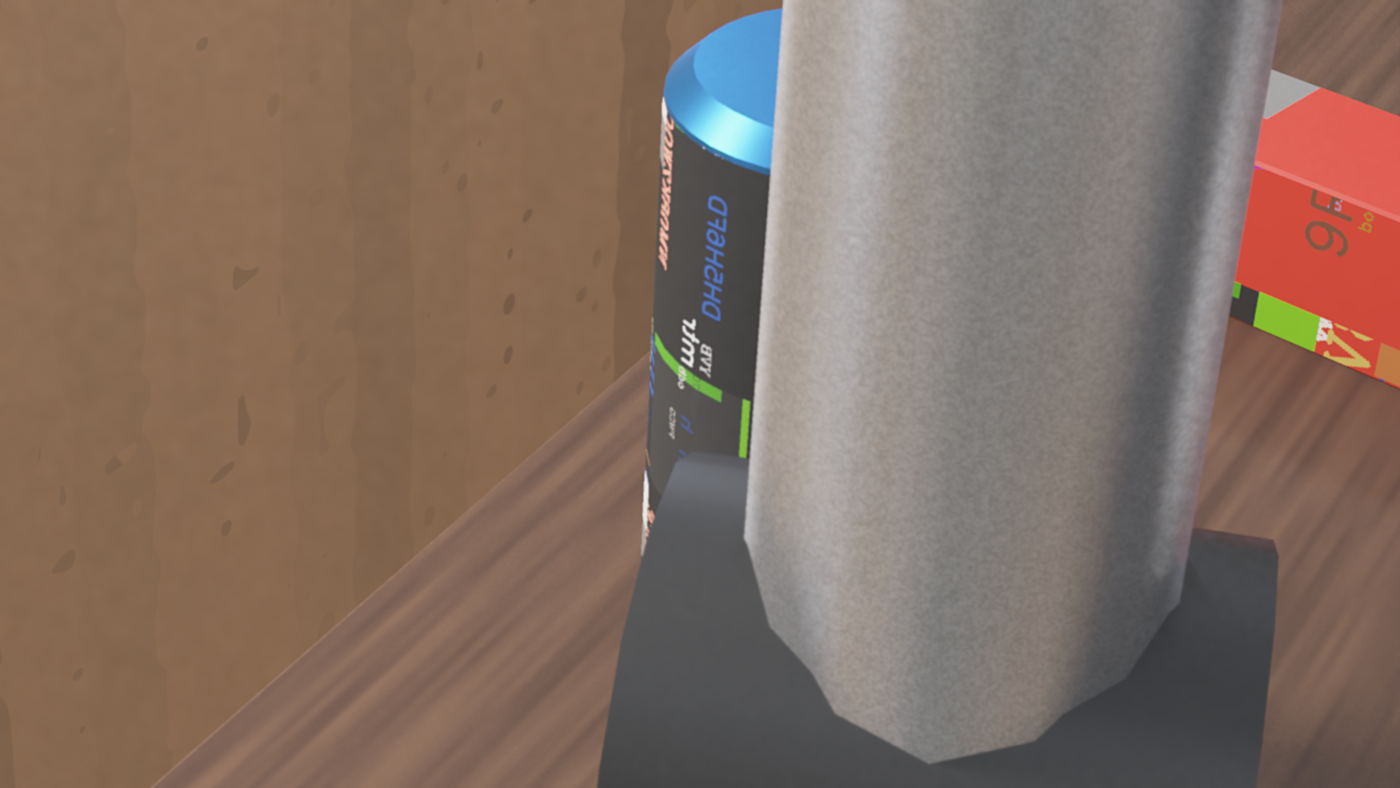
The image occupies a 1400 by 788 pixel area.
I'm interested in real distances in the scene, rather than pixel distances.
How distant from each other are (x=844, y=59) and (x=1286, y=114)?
363 millimetres

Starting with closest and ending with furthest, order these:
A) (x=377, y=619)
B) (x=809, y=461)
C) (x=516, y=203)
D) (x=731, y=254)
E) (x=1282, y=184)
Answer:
(x=809, y=461) → (x=731, y=254) → (x=377, y=619) → (x=1282, y=184) → (x=516, y=203)

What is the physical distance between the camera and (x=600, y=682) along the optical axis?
498mm

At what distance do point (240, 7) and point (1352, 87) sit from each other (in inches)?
15.36

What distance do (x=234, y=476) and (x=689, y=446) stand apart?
630 millimetres

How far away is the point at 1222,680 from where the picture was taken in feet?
1.010

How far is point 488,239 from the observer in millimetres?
1143

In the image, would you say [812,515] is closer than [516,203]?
Yes

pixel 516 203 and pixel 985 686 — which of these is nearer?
pixel 985 686

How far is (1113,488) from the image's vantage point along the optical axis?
0.292m

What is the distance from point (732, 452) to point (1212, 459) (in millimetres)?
186

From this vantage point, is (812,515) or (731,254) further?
(731,254)

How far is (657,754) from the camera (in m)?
0.311

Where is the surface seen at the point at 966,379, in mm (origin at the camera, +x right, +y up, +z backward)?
(27, 1, -282)

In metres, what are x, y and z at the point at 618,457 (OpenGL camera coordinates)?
(-0.016, -0.013, -0.559)

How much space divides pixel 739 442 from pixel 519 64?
730mm

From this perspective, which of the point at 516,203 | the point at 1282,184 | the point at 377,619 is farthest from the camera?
the point at 516,203

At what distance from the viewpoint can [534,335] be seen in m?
1.205

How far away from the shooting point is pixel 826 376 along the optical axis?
0.292 metres

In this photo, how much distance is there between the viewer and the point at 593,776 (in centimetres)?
47.6

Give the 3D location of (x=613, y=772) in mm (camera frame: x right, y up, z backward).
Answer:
(-10, -42, -312)

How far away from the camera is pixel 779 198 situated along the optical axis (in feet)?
0.966

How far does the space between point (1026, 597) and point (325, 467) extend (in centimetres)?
80.4
